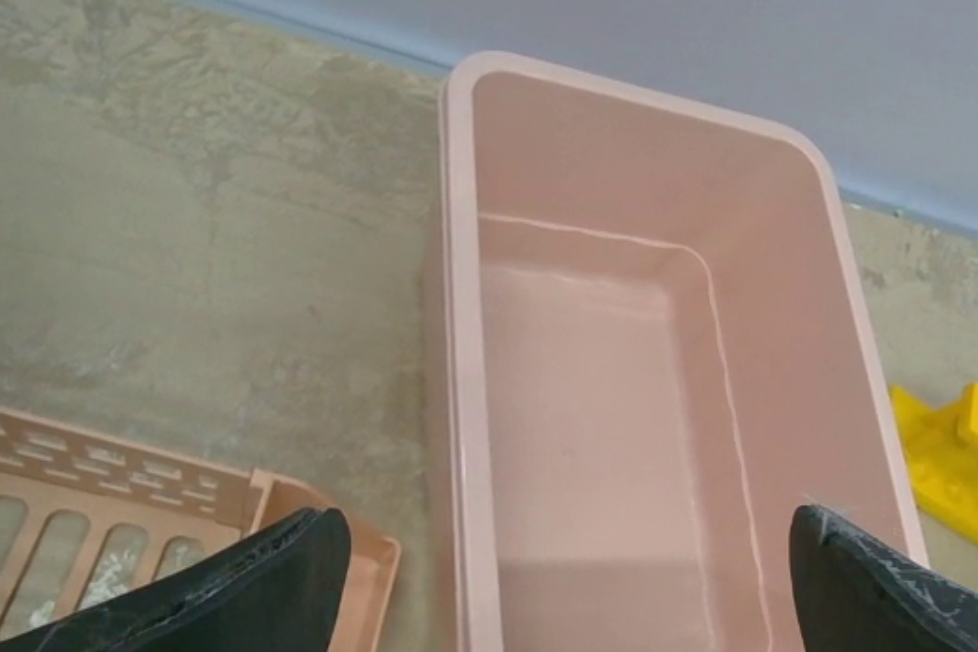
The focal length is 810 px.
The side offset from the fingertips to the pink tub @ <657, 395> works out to 40 millimeters right.
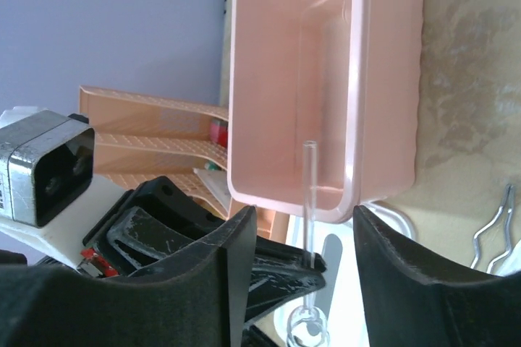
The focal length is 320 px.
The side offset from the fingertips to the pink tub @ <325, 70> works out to 29 millimeters right.
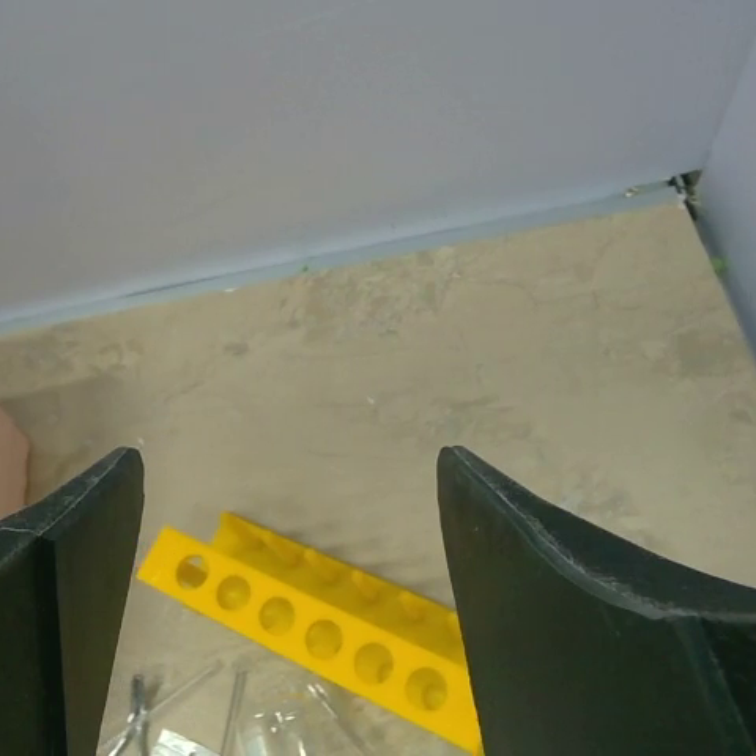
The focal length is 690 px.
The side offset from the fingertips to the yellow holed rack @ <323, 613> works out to 18 millimeters right.
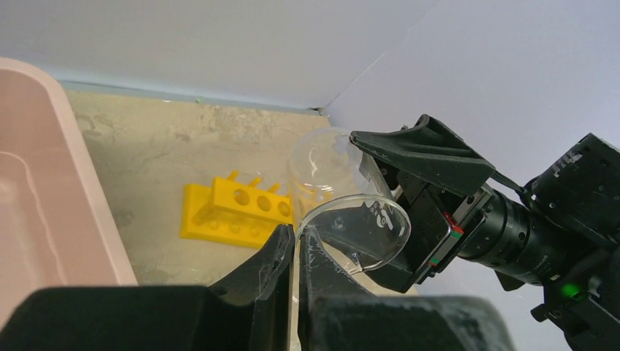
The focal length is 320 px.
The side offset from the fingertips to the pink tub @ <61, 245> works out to 206 millimeters left.
